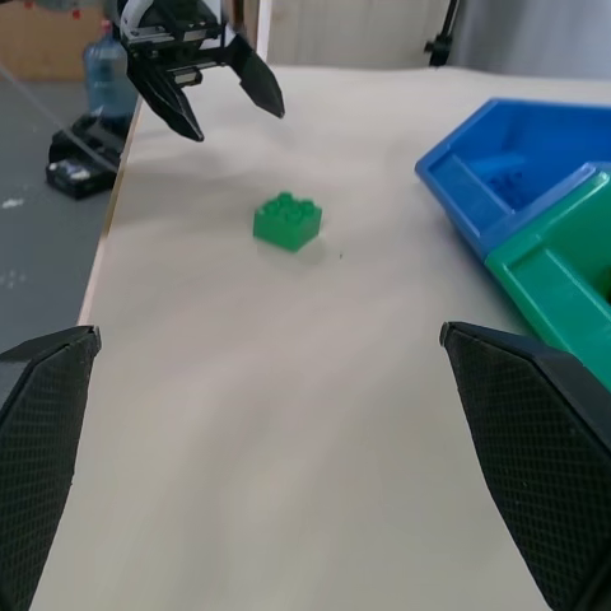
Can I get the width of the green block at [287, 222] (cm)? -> 4.2 cm
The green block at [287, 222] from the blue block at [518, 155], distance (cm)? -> 18.1 cm
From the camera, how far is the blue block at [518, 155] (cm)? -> 35.0 cm
